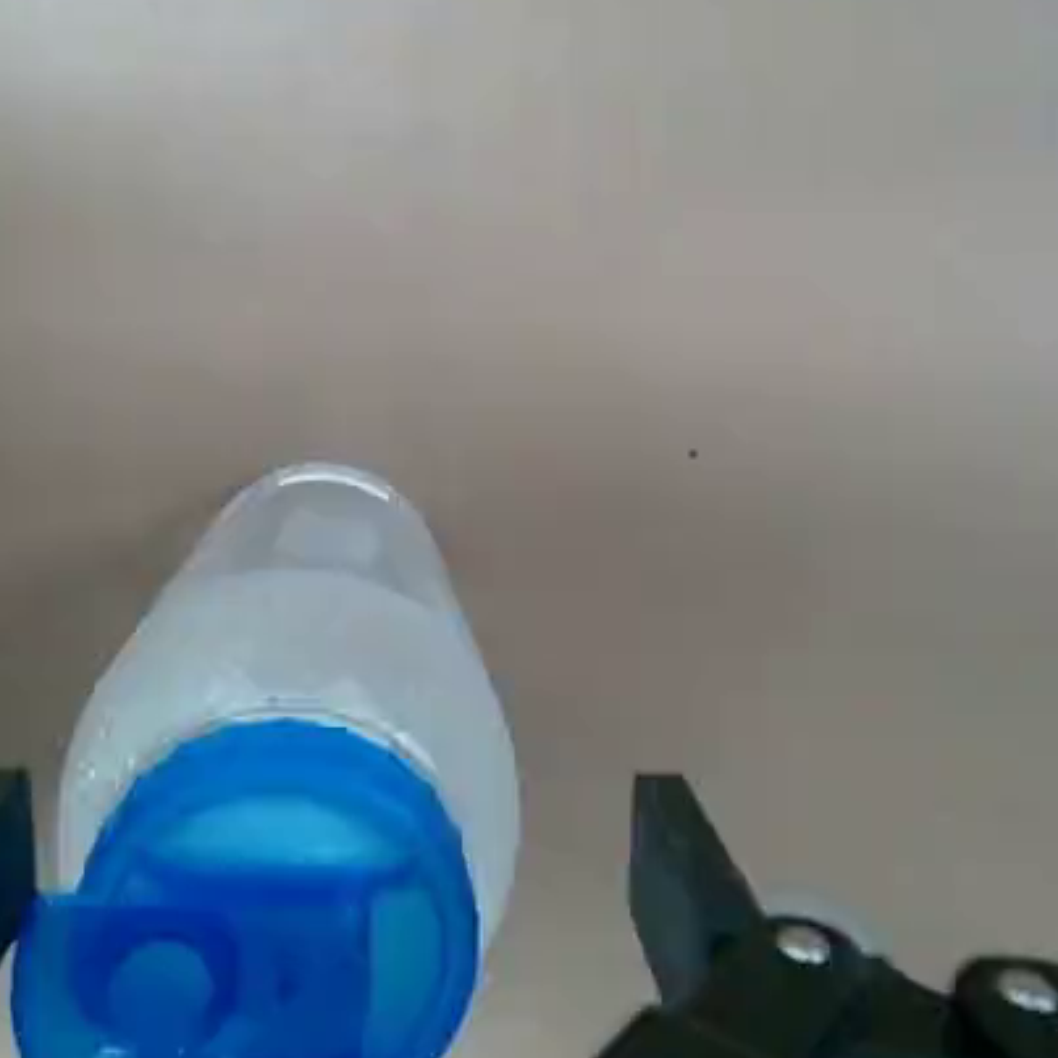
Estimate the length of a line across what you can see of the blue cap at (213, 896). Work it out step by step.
Real size ~ 5.5 cm
Opposite edges: (45, 896), (473, 896)
Size in the image = 473 - 45 = 428 px
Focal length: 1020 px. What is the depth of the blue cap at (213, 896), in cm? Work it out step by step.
Depth = focal length * real size / size in the image = 1020 * 5.5 / 428 = 13.1 cm
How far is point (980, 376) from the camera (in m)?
0.378
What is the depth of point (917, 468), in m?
0.384
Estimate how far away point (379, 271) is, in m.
0.380
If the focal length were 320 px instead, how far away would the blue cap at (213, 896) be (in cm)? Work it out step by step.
Depth = focal length * real size / size in the image = 320 * 5.5 / 428 = 4.1 cm
